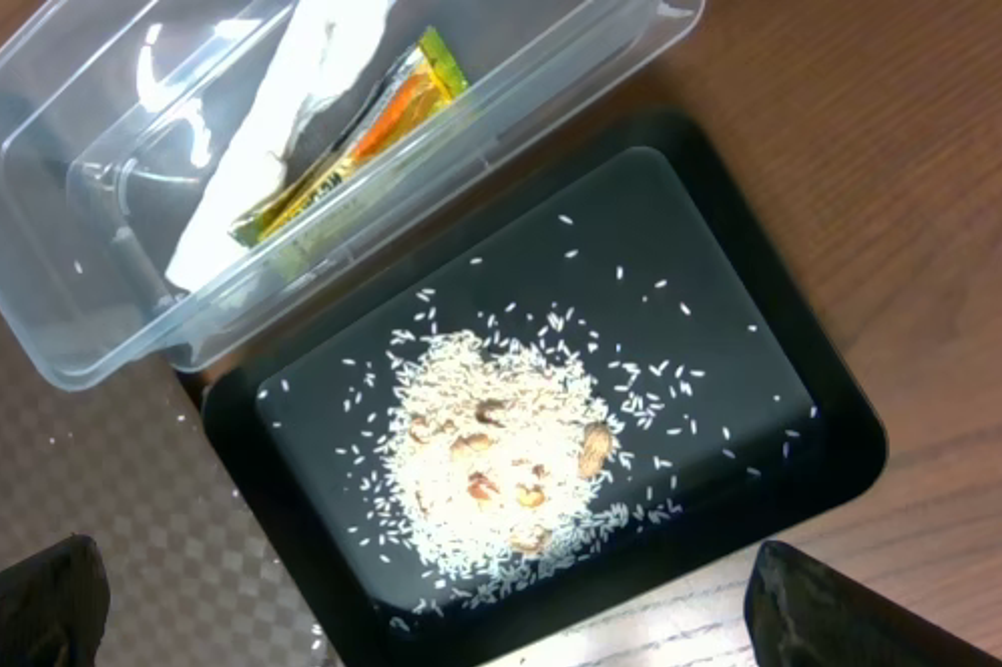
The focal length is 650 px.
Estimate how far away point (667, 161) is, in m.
0.300
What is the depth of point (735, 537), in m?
0.300
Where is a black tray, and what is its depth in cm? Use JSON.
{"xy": [635, 203], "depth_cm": 30.6}
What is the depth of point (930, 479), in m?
0.290
